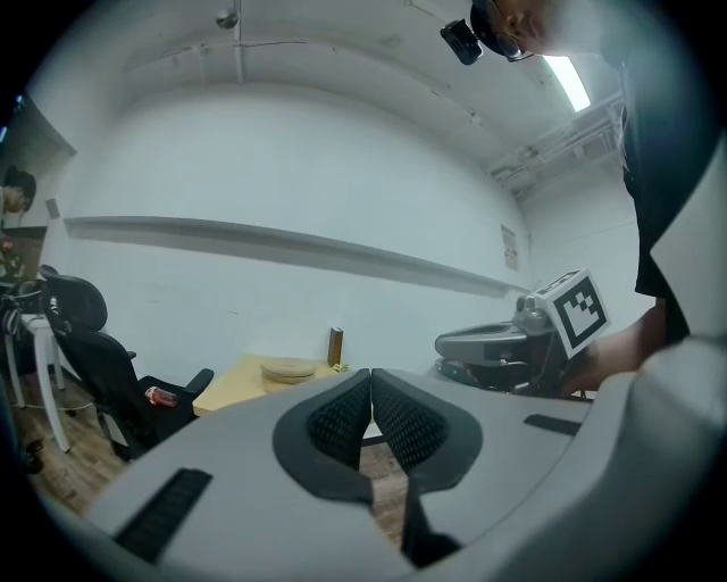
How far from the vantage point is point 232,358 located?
2.768 ft

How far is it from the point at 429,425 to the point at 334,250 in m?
1.161

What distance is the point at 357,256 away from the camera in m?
1.203

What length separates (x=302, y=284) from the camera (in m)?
1.050

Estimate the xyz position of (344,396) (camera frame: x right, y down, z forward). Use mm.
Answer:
(-11, 55, 80)

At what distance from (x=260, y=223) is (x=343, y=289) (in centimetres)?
65.2

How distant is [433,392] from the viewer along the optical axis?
2.91 inches

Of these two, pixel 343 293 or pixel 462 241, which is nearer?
pixel 343 293

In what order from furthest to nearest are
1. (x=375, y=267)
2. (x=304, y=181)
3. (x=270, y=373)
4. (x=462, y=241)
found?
(x=462, y=241) > (x=375, y=267) > (x=304, y=181) > (x=270, y=373)

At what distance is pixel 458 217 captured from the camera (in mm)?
1416

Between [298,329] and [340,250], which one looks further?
[340,250]

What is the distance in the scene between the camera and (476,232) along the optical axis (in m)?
1.496

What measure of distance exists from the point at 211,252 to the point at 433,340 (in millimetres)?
1760

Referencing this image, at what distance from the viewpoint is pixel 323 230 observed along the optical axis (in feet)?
3.175

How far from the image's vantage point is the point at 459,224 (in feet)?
4.623

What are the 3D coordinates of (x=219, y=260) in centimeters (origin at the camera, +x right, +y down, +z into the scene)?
(-90.4, -17.8, 87.0)

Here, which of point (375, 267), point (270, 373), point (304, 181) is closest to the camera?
point (270, 373)

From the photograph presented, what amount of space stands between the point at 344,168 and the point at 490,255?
160.6 cm

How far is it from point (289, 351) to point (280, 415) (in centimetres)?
107.3

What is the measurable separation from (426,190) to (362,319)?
1.204m

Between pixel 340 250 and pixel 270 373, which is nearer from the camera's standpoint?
pixel 270 373

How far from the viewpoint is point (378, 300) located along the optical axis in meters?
1.227

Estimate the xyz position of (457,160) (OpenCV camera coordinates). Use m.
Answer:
(1.075, -1.511, 1.588)
